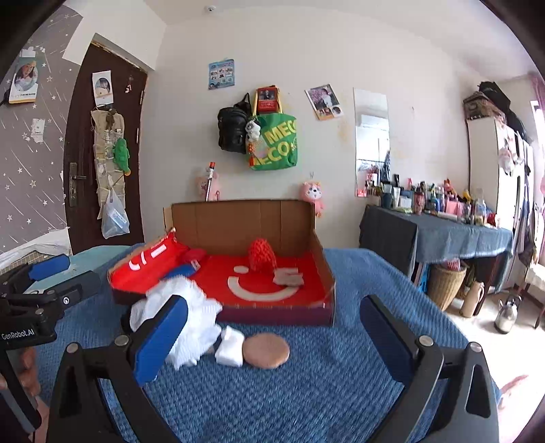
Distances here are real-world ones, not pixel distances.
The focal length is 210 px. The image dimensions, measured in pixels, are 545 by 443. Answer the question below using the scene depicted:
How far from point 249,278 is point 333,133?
1341 millimetres

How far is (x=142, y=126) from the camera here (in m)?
1.343

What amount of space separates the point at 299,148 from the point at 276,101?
37.5cm

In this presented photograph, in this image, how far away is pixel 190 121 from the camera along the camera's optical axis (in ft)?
4.387

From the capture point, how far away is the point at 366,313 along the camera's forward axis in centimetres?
9.7

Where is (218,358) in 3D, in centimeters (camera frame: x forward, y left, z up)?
(19.5, 5.9, -13.3)

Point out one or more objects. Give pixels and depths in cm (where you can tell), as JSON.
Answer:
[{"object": "white sponge", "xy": [230, 347], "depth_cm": 20.8}, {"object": "puff", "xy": [190, 323]}, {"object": "door", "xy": [85, 153]}, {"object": "cluttered dresser", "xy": [442, 231], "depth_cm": 81.1}, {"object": "red floor", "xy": [270, 286], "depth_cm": 36.9}]

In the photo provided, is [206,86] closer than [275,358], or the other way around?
[275,358]

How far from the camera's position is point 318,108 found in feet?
4.221

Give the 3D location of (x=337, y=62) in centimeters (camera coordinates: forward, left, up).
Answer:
(116.4, -50.3, 136.9)

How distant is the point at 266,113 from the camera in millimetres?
1228

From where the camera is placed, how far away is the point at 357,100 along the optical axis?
124.9cm

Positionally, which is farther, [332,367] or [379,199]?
[379,199]

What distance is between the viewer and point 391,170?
4.535 ft

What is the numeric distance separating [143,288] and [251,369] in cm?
25.2

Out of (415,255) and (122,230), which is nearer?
(415,255)

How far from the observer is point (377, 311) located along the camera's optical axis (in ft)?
0.278

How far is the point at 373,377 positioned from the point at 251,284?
0.265m
